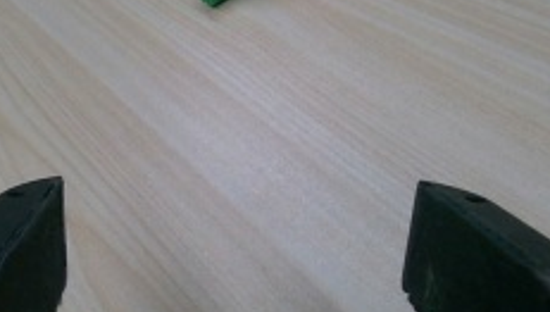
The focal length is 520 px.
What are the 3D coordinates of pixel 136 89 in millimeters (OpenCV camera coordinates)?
(-49, -24, 180)

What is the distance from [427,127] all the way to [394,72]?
0.94 inches

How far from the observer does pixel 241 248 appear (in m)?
0.142

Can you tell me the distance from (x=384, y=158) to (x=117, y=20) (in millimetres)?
119

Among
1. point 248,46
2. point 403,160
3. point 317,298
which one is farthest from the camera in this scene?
point 248,46

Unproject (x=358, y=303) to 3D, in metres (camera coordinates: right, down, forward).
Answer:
(0.020, 0.036, 0.132)

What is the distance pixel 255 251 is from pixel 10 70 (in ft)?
0.412

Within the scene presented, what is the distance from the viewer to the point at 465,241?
0.086 m

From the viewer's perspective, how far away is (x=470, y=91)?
0.170 metres

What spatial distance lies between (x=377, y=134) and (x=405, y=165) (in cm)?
1.3

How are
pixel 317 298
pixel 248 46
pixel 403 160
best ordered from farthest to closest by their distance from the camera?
pixel 248 46 > pixel 403 160 > pixel 317 298

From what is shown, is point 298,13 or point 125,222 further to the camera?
point 298,13

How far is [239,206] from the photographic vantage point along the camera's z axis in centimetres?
15.0

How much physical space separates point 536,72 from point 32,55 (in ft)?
0.578

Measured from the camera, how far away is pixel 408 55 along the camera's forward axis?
0.590ft

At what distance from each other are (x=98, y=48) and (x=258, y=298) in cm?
11.8

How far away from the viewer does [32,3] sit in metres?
0.215

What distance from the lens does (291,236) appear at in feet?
0.470

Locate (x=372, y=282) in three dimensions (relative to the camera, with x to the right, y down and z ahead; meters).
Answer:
(0.024, 0.032, 0.135)

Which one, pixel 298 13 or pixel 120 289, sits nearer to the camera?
pixel 120 289

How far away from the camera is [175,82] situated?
18.1cm

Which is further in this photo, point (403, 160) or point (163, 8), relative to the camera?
point (163, 8)

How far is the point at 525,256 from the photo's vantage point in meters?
0.075
